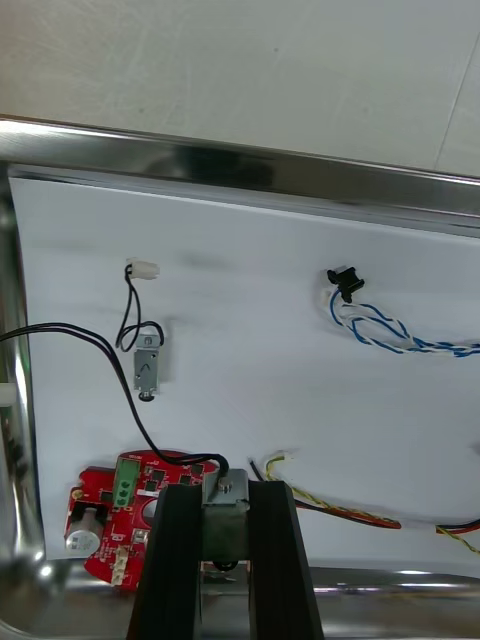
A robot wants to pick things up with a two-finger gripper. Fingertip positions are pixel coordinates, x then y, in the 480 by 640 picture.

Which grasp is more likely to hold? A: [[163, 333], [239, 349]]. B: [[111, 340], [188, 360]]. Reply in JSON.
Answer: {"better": "B", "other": "finger_hits_object"}

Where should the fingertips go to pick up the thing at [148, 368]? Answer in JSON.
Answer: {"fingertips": [[108, 354], [187, 365]]}

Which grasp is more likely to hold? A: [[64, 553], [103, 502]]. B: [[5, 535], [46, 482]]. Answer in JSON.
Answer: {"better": "A", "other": "misses"}

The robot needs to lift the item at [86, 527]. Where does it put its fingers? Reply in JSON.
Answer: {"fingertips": [[37, 509], [129, 549]]}

